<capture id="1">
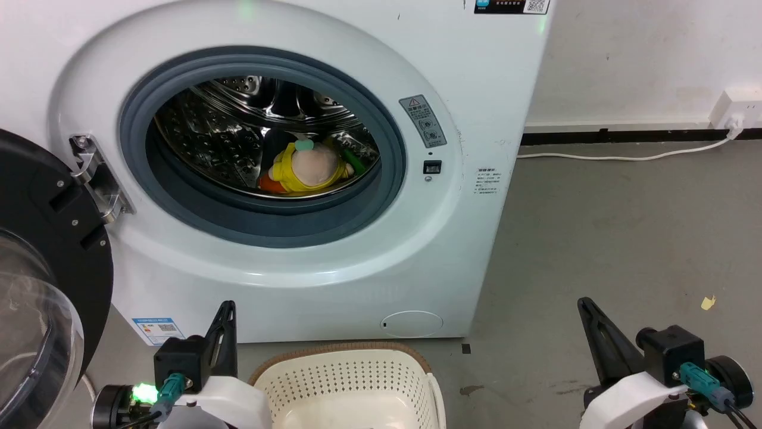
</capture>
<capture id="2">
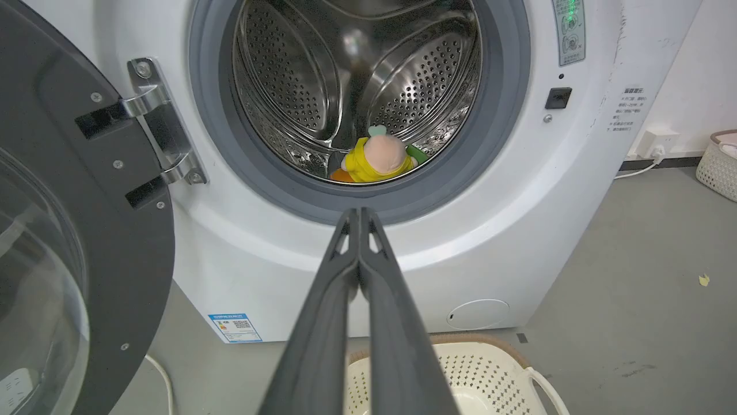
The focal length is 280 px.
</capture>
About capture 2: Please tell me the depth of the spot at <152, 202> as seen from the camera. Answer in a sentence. I'd say 28.2 cm.
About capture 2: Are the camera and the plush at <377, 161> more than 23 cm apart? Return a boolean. true
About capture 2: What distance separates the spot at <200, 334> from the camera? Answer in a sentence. It's about 61.1 cm away.
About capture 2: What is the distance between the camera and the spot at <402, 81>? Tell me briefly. About 65.7 cm.
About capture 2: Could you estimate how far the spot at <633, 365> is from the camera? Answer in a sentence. I'd estimate 50.1 cm.
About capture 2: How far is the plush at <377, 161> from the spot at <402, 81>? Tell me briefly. ~29.8 cm
